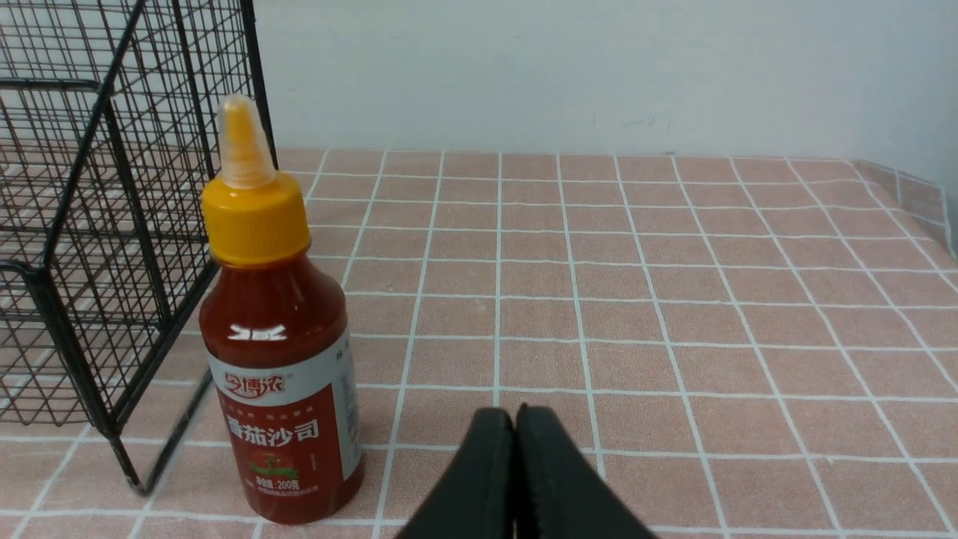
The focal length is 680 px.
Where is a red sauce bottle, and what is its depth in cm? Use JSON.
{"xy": [279, 352], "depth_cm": 22.6}
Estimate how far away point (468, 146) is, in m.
0.593
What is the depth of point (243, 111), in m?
0.207
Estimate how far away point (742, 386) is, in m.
0.356
